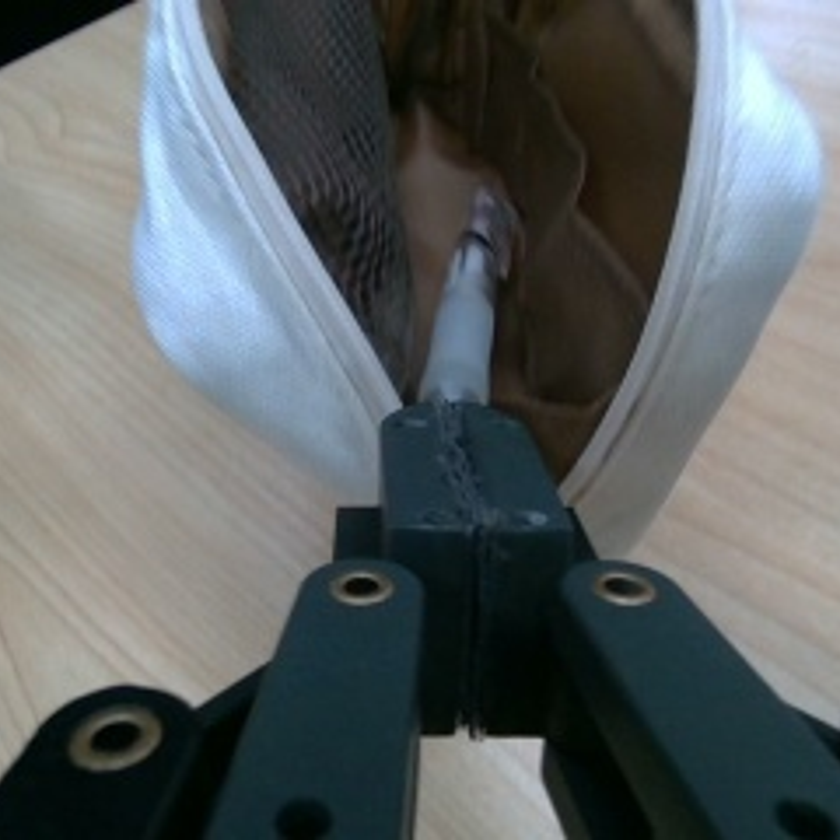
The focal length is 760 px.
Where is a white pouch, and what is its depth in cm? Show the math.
Location: (274, 253)
Edges: (134, 278), (785, 278)
Apparent size = 785 − 134 = 651 px
Real size ≈ 8.7 cm
Distance = focal length × real size ÷ apparent size = 760 × 8.7 ÷ 651 = 10.2 cm
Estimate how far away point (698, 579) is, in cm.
16.1
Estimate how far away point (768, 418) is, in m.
0.184
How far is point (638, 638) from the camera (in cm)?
6.4
